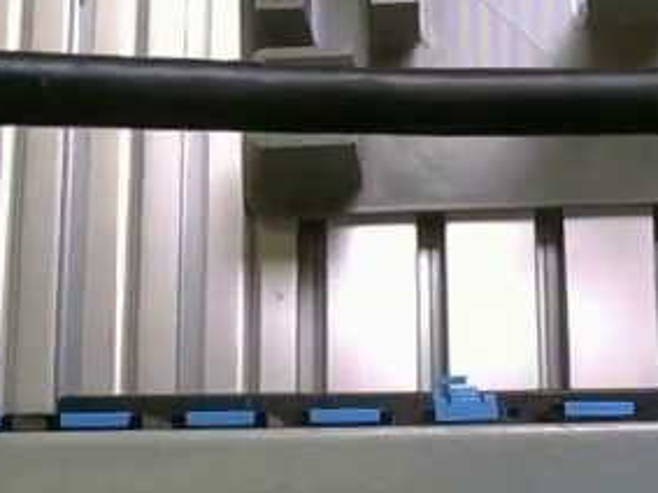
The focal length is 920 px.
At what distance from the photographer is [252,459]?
0.12 meters

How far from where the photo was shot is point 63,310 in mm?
304

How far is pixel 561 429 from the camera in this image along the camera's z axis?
0.12 meters

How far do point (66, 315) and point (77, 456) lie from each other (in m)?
0.19

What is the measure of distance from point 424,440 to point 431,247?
18.5 cm

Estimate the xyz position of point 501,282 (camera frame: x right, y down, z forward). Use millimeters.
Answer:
(57, 12, 297)

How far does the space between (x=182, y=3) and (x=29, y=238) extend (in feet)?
0.31

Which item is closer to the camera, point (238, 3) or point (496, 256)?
point (496, 256)

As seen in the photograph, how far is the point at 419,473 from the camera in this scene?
119mm

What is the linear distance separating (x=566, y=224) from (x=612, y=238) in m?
0.02

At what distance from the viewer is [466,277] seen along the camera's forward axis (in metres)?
0.30

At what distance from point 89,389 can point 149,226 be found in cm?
5.6

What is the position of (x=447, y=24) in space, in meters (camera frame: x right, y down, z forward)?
(0.040, -0.074, 0.313)

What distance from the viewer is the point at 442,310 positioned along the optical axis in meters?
0.30

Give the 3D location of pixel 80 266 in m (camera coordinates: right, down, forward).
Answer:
(-0.080, 0.007, 0.307)

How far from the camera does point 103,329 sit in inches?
11.87

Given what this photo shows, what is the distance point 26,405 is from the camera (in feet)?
0.97

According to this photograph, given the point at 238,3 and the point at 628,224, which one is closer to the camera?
the point at 628,224

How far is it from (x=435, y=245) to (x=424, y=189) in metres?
0.02

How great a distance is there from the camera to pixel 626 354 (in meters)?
0.29
